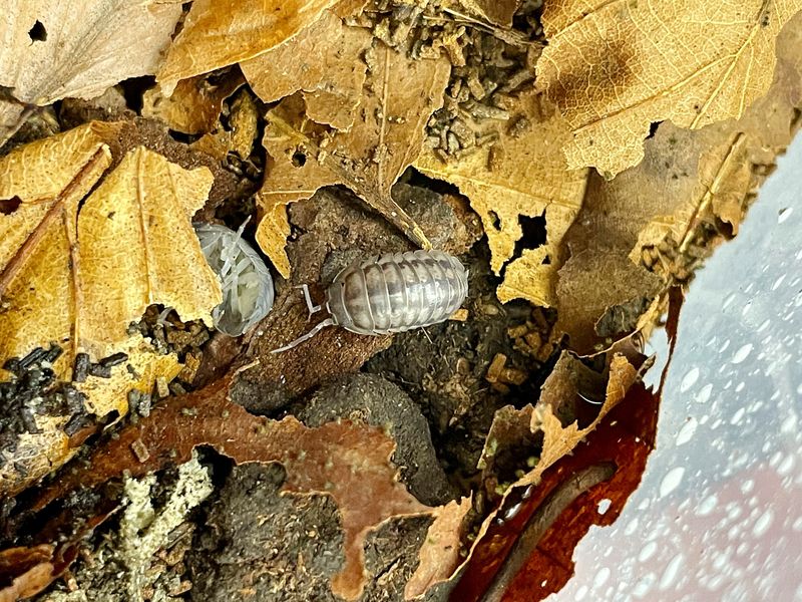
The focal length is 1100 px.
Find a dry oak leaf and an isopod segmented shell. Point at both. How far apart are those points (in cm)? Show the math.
Dry oak leaf: at (353, 147), depth ≈ 9.8 cm
Isopod segmented shell: at (391, 293), depth ≈ 10.0 cm
Offset across the image ≈ 1.3 cm
Depth offset = 10.0 - 9.8 = 0.2 cm
Straight-line distance = sqrt(offset across the image^2 + depth offset^2) = sqrt(1.3^2 + 0.2^2) = 1.3 cm
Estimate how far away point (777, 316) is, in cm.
10.4
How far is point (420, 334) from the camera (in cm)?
10.5
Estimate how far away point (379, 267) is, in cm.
10.1
